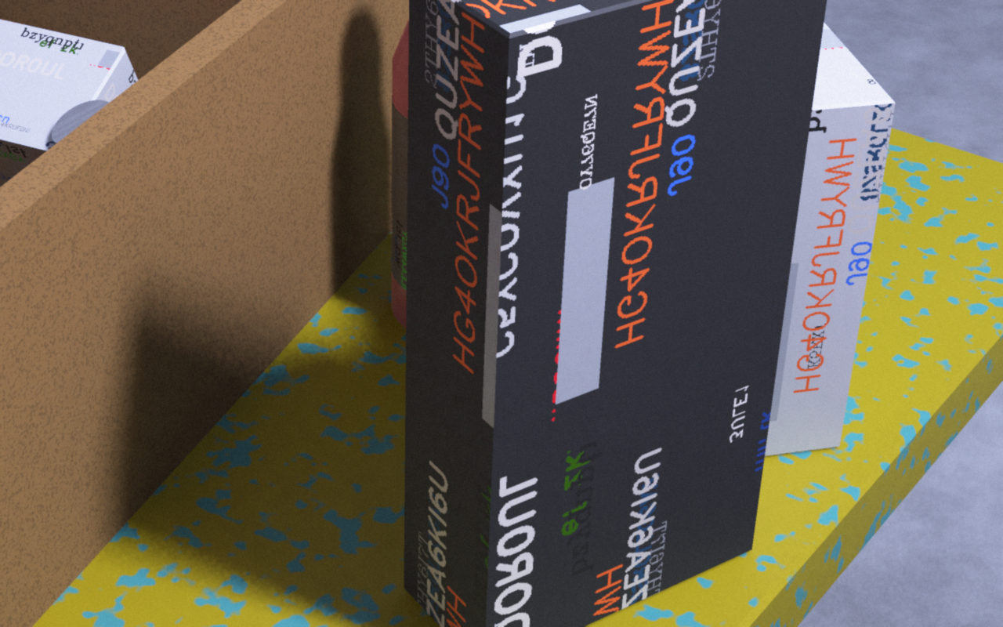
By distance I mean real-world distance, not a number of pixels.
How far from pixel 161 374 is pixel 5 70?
0.417 feet

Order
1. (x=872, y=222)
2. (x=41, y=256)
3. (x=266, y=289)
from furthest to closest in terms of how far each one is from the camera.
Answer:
(x=266, y=289)
(x=872, y=222)
(x=41, y=256)

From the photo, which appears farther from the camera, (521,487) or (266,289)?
(266,289)

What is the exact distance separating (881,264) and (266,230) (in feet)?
0.74

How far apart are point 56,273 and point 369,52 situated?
18.4 cm

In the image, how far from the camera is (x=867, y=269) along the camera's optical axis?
0.57 m

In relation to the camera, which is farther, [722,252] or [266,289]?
[266,289]

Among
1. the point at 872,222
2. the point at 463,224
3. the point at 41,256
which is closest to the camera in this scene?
the point at 463,224

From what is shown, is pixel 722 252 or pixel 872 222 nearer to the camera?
pixel 722 252

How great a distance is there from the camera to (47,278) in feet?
1.60

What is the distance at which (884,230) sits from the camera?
0.71m

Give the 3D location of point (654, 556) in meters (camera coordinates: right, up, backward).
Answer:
(0.042, -0.066, -0.534)

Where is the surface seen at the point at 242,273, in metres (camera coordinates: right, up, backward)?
(-0.079, 0.012, -0.595)

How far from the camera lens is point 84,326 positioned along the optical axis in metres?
0.51

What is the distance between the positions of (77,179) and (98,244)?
2.4 centimetres

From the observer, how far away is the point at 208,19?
2.269 ft

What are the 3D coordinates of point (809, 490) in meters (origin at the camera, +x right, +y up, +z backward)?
(0.092, -0.053, -0.585)

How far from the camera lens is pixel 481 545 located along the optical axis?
0.49m

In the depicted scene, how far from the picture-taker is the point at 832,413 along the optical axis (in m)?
0.59

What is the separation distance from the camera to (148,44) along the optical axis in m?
0.71

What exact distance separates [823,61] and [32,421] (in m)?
0.24

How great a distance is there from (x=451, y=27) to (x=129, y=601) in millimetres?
197

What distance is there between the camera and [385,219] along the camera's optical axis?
2.277 ft
